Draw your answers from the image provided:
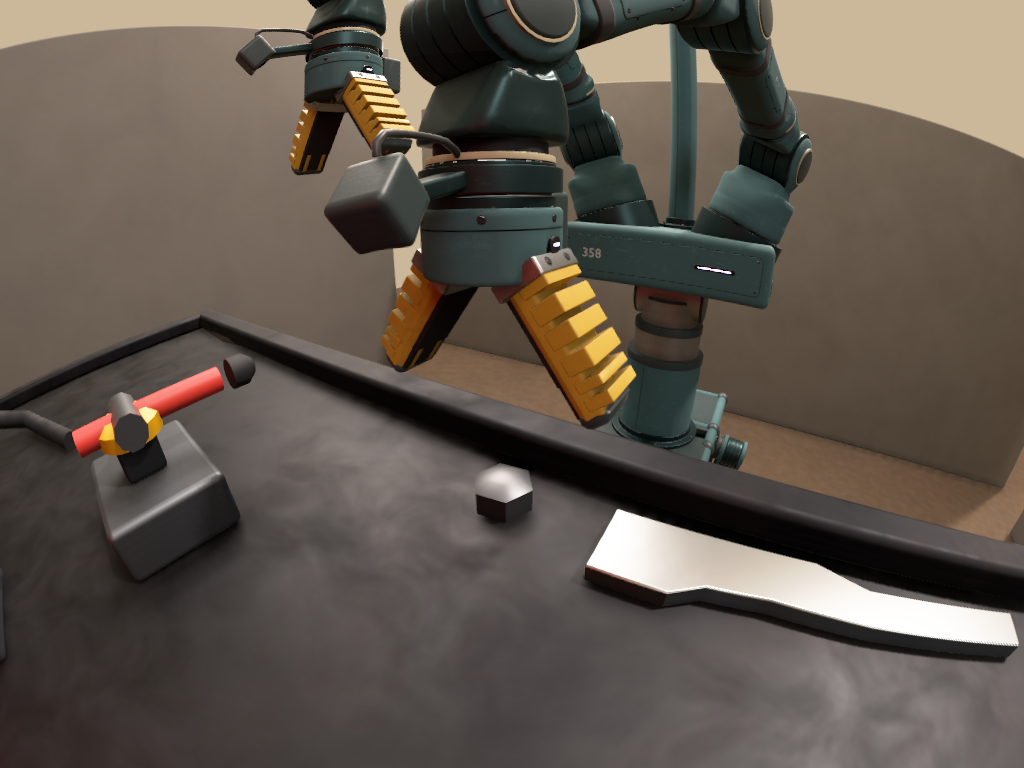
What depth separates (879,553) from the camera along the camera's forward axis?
0.188m

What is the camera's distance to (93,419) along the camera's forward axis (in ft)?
1.219

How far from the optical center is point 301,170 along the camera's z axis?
33.6 cm

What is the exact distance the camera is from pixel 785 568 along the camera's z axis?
20.0 centimetres

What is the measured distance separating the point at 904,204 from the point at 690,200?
1.458 meters

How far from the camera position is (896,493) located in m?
1.271

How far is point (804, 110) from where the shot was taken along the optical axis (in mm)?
1243

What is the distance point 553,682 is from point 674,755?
69 mm

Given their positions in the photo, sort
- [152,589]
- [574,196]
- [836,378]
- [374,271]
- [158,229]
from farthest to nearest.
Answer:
[374,271] → [836,378] → [158,229] → [574,196] → [152,589]

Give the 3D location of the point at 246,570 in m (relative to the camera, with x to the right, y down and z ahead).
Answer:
(-0.170, 0.119, 0.217)

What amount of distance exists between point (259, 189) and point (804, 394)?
8.756ft

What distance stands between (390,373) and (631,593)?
312 mm

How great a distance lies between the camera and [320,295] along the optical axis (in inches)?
75.75

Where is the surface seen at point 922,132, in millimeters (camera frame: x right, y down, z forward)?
(1734, -1063, 949)

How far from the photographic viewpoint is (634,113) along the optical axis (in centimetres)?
167.1

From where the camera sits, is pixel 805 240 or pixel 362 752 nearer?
pixel 362 752

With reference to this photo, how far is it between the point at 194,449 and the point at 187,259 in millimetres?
1580

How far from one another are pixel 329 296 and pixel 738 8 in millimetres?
2069

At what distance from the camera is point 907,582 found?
17.7 centimetres

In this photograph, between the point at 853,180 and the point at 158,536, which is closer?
the point at 158,536

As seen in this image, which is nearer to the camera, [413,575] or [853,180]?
[413,575]

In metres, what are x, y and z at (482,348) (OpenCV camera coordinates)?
(-0.190, -0.228, 2.720)

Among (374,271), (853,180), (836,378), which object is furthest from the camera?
(374,271)
